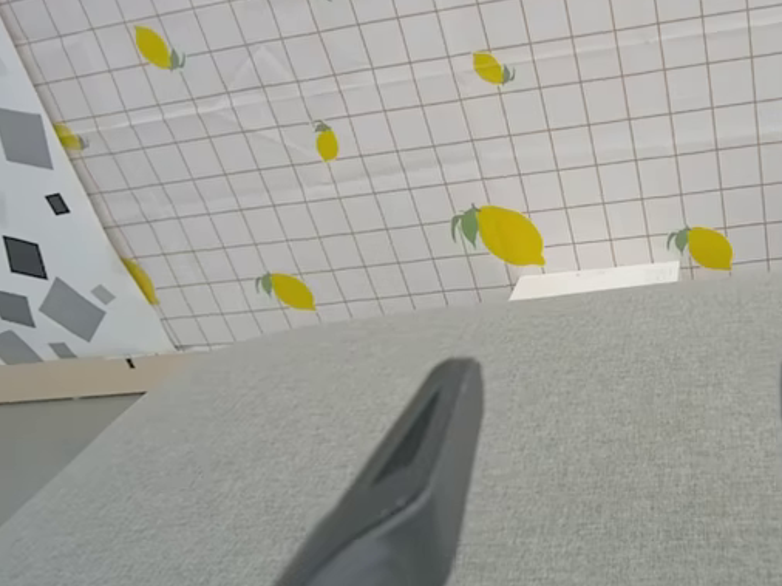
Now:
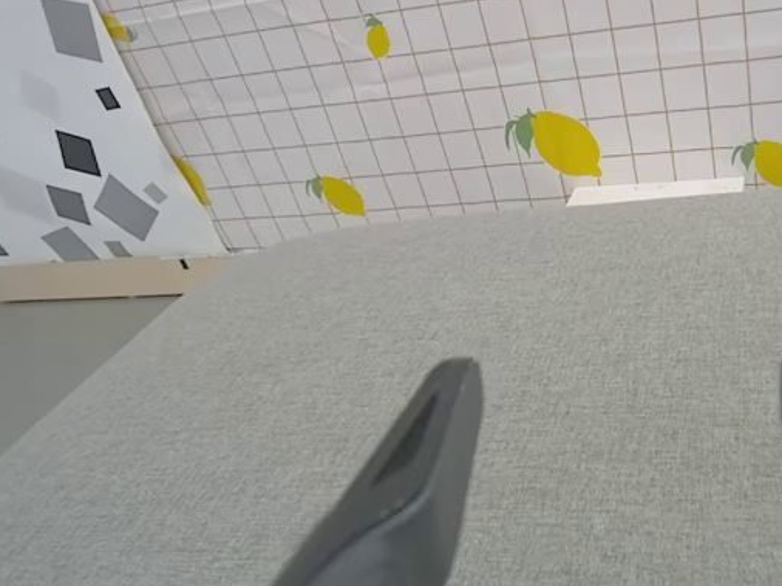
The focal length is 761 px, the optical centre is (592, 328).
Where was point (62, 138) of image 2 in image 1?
[9, 243]
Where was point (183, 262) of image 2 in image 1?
[129, 361]
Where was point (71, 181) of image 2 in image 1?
[17, 285]
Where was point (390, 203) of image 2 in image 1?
[339, 297]
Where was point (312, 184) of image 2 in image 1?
[262, 281]
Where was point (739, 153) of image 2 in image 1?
[673, 239]
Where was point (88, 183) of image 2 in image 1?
[34, 286]
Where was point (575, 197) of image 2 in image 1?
[520, 286]
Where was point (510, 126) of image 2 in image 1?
[456, 220]
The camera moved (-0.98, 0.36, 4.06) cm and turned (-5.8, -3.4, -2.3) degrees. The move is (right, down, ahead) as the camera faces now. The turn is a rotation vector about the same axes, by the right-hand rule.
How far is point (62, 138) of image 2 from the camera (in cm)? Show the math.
Same point in image 1: (9, 243)
Lens distortion: too large to triangulate
Depth ≈ 111.7 cm
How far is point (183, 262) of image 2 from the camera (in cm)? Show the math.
Same point in image 1: (129, 361)
Lens distortion: small
Without the rotation = (129, 361) rotated by (5.8, 3.4, 2.3) degrees = (189, 267)
Shift in x = 189 − 183 = 6 px, too small to triangulate
Depth ≈ 122.0 cm
